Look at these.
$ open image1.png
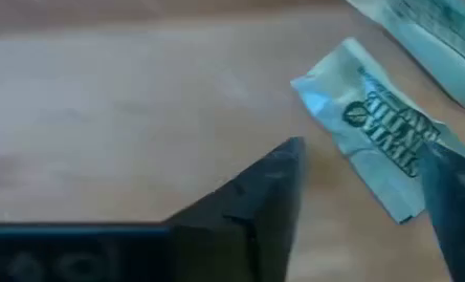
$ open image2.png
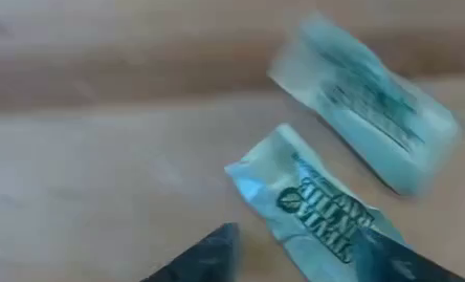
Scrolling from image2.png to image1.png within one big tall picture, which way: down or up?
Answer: down
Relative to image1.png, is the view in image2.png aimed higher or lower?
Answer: higher
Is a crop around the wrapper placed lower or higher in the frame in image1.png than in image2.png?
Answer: higher
